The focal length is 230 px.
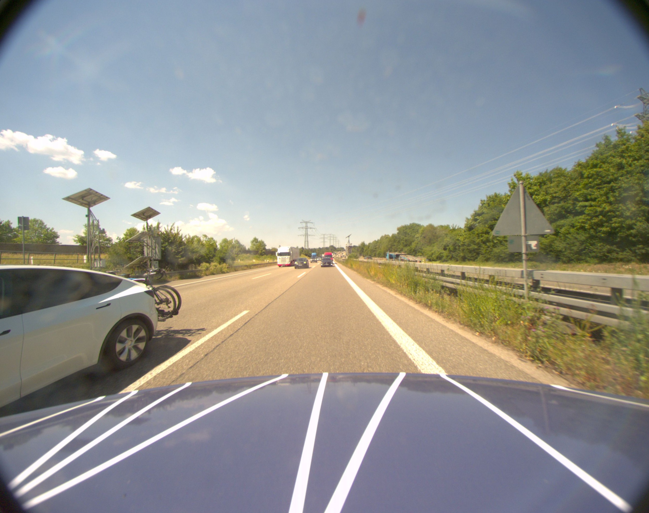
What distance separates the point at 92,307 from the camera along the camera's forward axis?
3.10 meters

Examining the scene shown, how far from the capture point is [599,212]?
2178 centimetres

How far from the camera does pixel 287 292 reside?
1124 cm

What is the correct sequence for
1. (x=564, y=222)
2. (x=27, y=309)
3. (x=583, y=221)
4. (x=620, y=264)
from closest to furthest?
(x=27, y=309) < (x=620, y=264) < (x=583, y=221) < (x=564, y=222)

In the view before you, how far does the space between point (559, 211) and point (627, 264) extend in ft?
28.7

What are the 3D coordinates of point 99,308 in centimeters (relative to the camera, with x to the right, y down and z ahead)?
(-317, 70, 320)

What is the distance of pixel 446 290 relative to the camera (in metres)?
7.74

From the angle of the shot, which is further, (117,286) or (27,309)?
(117,286)

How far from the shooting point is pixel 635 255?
20.2 m

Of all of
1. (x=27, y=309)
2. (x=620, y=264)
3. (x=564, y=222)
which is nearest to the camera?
(x=27, y=309)

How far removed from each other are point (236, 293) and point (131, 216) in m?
14.6

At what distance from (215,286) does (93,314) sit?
12502 millimetres

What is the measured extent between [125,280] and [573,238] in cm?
3722

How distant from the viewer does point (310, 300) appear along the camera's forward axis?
887 centimetres

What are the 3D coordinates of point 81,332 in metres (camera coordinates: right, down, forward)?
(-3.03, 0.90, 2.82)

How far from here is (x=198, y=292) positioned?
12.1m

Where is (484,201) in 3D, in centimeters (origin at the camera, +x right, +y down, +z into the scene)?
(3084, -1124, 4421)

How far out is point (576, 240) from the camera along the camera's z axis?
80.5 feet

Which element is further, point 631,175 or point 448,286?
point 631,175

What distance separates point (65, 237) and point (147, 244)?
5981 cm

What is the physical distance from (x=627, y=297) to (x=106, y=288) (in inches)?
298

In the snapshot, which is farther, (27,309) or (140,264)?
(140,264)

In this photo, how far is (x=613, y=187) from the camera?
21222 mm
